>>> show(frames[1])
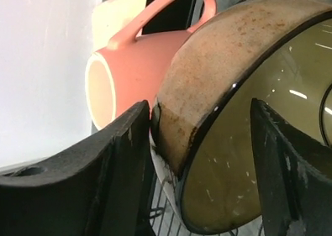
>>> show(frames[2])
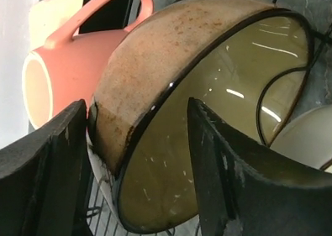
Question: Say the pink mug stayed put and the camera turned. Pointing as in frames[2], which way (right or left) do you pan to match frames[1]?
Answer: left

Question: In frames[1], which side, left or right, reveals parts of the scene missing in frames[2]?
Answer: left

